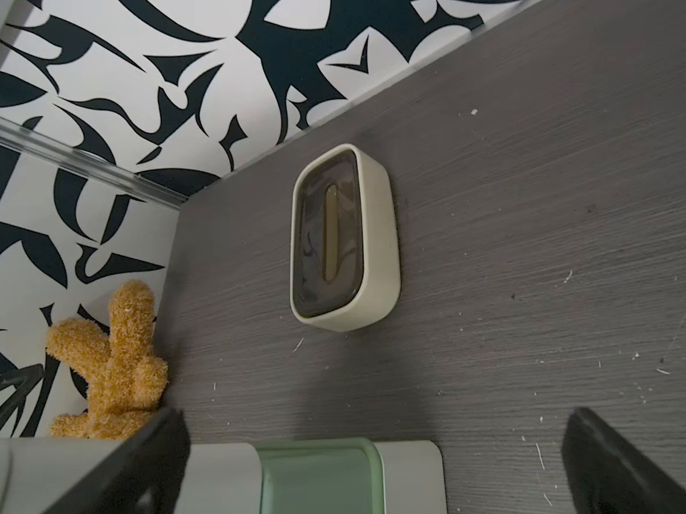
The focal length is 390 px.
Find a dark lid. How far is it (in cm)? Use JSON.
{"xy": [328, 258], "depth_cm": 44.5}
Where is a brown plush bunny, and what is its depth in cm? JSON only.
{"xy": [118, 365], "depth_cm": 65.1}
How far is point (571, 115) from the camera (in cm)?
39.4
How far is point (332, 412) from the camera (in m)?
0.455
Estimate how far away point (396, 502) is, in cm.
28.7
